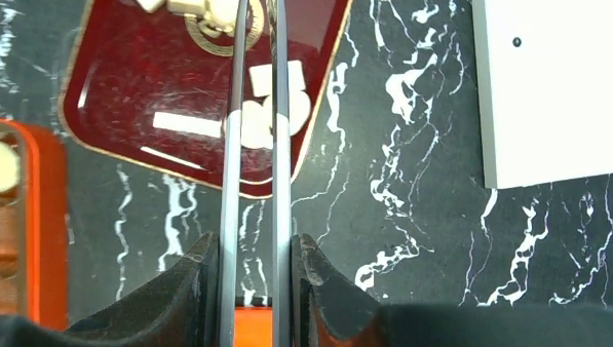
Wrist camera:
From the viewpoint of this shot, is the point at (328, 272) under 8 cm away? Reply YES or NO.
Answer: NO
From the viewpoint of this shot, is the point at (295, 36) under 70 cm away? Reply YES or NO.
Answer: YES
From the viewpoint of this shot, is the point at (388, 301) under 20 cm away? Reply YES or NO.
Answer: NO
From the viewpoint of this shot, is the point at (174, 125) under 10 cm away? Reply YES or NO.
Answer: NO
